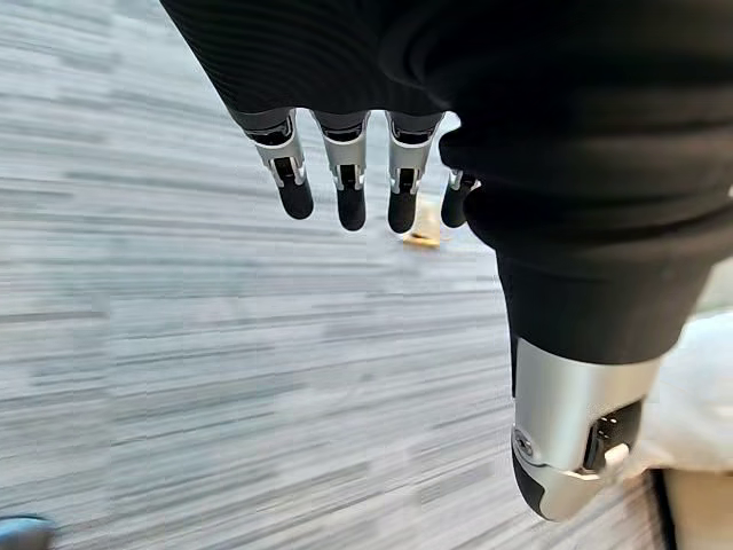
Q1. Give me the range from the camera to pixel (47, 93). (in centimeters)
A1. 51.6 cm

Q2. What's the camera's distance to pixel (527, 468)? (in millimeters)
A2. 89 mm

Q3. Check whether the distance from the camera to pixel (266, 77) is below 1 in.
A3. no

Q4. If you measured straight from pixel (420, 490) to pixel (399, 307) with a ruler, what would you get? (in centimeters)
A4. 35.1 cm

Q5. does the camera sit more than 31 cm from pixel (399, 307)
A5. yes

